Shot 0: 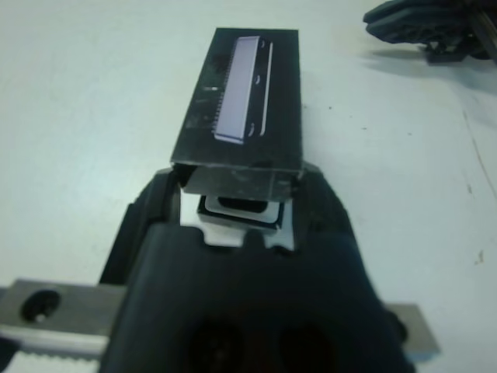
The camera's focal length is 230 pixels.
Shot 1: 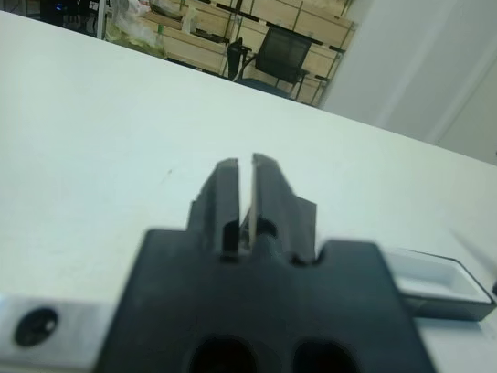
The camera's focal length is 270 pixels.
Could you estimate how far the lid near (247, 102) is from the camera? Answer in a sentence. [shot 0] The lid near (247, 102) sits about 11.0cm away.
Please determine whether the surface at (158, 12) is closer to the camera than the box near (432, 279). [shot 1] nope
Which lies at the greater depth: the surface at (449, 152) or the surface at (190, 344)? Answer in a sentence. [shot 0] The surface at (449, 152) lies farther out.
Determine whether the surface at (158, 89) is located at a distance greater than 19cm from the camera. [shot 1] yep
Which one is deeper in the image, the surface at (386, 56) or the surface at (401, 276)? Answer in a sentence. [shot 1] The surface at (386, 56), it's more distant.
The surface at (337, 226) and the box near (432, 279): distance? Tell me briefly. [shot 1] Best guess: 8.9cm.
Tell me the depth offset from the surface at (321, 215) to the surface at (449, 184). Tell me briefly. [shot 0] About 9.6cm.
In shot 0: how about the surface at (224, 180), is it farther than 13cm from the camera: nope
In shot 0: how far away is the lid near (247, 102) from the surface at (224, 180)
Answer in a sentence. It's about 4.1cm.
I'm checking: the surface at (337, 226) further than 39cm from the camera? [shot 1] nope
